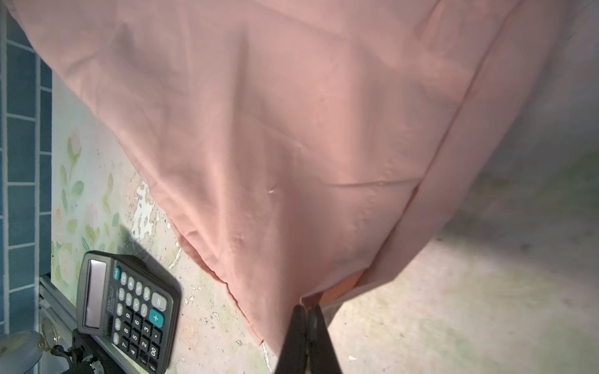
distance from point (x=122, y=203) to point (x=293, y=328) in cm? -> Roughly 35.6 cm in a straight line.
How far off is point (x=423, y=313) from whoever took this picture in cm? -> Approximately 14.3 cm.
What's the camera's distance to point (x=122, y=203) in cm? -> Point (x=122, y=203) sits about 31.2 cm away.
